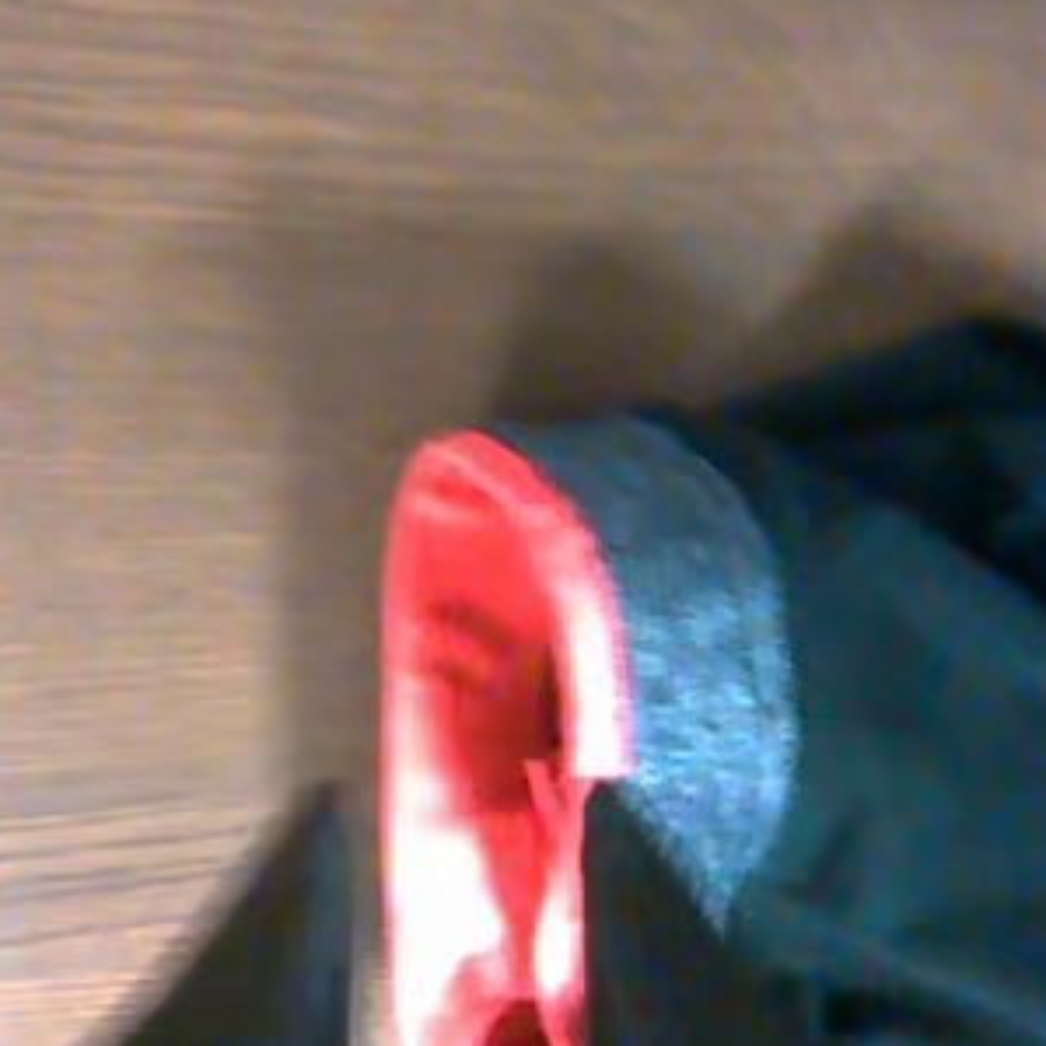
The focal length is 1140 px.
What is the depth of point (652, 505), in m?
0.20
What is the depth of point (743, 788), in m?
0.21
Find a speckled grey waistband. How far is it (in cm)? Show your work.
Location: (687, 550)
Endpoints: (610, 419), (761, 855)
Span in pixels = √((761 - 610)² + (855 - 419)²) = 461 px
Real span ≈ 8.8 cm
Distance from the camera = focal length · real span / span in pixels = 1140 · 8.8 / 461 = 21.8 cm
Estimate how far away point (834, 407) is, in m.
0.27
